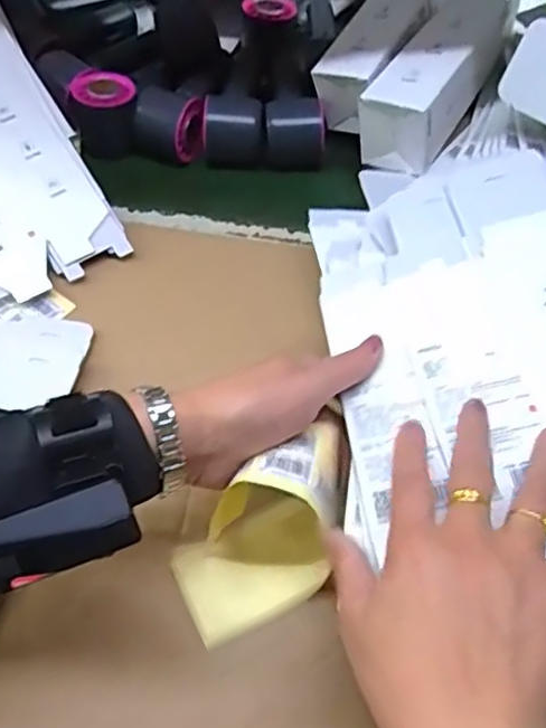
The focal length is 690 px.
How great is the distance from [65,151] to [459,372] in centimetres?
39.8

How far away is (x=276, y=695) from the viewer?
38.8 cm

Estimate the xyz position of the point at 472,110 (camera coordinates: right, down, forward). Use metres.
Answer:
(0.186, -0.234, 0.661)

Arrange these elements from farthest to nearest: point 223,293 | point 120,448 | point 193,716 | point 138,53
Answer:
point 138,53 → point 223,293 → point 193,716 → point 120,448

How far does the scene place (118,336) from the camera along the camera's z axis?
21.22 inches

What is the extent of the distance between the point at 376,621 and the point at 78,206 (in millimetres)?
432

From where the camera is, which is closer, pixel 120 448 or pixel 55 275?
pixel 120 448

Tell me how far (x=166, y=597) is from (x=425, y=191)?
32.7 centimetres

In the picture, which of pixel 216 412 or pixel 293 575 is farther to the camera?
pixel 293 575

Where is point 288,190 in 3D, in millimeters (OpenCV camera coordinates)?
(15, -169, 691)

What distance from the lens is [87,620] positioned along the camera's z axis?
1.360ft

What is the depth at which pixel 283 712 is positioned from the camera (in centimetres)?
38.1

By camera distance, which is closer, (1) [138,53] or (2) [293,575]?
(2) [293,575]

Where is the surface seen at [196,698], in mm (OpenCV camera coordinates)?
(-46, 199, 391)

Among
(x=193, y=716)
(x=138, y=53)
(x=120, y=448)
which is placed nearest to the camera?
(x=120, y=448)

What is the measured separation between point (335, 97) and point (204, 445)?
427 millimetres

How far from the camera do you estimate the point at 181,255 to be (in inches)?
22.98

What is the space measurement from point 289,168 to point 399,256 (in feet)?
0.862

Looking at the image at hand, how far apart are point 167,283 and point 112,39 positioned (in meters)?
0.348

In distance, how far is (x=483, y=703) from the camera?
255 millimetres

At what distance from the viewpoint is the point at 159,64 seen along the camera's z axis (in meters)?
0.734

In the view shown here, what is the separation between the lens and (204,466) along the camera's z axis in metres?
0.369

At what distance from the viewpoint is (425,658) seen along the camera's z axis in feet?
0.897
